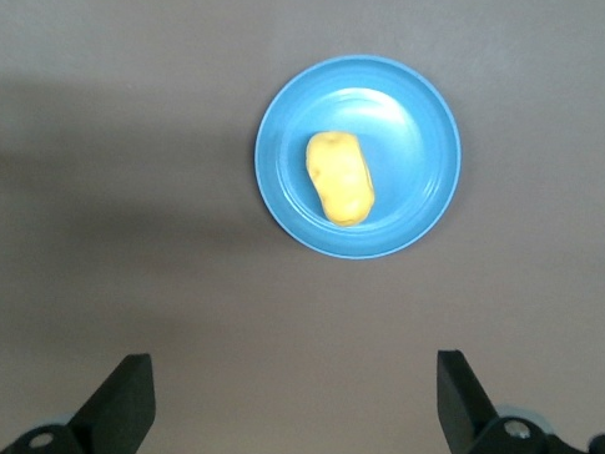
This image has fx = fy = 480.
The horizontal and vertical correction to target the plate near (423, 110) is 4 in right and 4 in up.
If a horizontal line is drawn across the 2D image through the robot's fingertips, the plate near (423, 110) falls above it.
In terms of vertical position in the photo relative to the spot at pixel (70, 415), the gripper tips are further up.
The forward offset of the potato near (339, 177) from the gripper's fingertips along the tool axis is 11 in.
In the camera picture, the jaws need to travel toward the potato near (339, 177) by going up.
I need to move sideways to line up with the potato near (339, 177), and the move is 1 in right.
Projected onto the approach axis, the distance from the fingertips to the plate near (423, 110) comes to 12 in.
